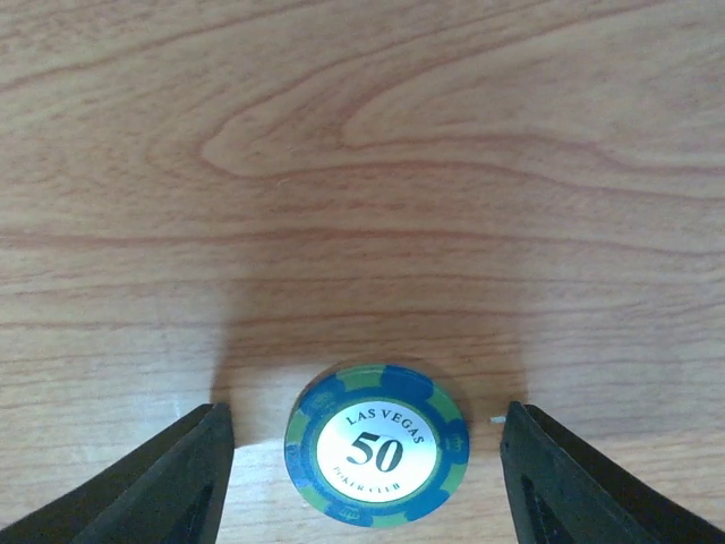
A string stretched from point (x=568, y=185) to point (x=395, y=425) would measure 6cm.
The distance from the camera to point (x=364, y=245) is 9cm.
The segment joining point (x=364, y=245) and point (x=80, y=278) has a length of 6cm.
